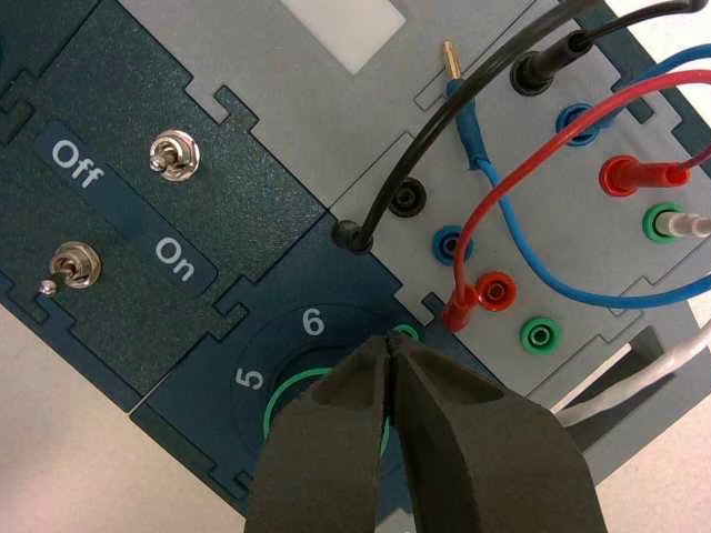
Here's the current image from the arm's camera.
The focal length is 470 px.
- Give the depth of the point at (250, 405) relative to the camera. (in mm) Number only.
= 175
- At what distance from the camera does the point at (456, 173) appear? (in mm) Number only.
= 158
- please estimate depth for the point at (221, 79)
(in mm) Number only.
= 155
